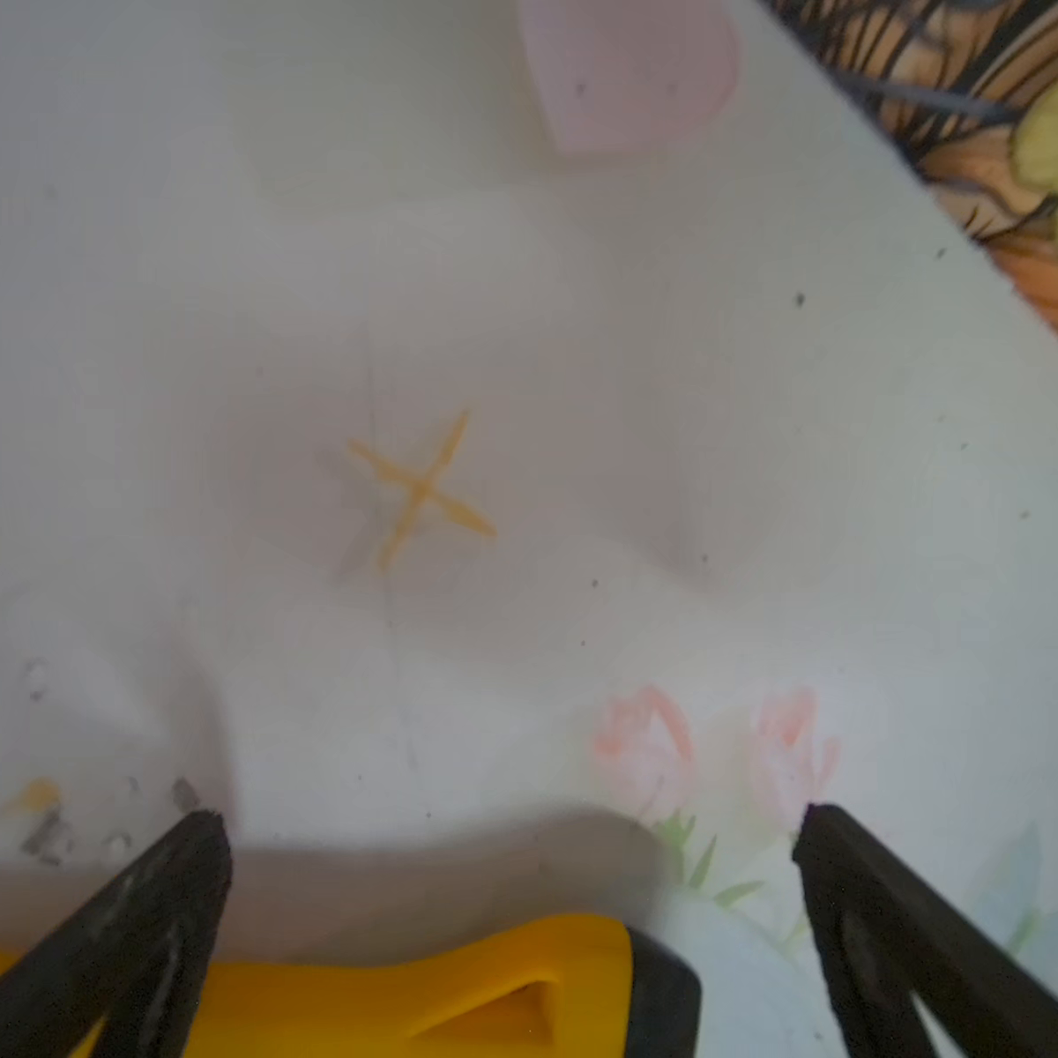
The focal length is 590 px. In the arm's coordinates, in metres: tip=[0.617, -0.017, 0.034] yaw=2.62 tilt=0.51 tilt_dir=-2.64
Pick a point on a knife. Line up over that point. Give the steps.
Knife: at (425, 991)
Spot straight below the gripper: (491, 789)
Offset right in the image ≈ -0.015 m
Offset up in the image ≈ -0.022 m
Image right, in the arm's axes = (cos(yaw), sin(yaw)) = (cos(2.62), sin(2.62)) = (-0.867, 0.498)
Image up, in the arm's axes = (-sin(yaw), cos(yaw)) = (-0.498, -0.867)
Move = offset right × image right + offset up × image up = -0.015 × (-0.867, 0.498) + (-0.022) × (-0.498, -0.867) = (0.024, 0.012) m
New position = tip + move = (0.617, -0.017) + (0.024, 0.012) = (0.641, -0.005) m
Distance to move = √(0.024² + 0.012²) = 0.027 m
Already lined up (within 0.02 m)? 0.027 ≥ 0.02, so no
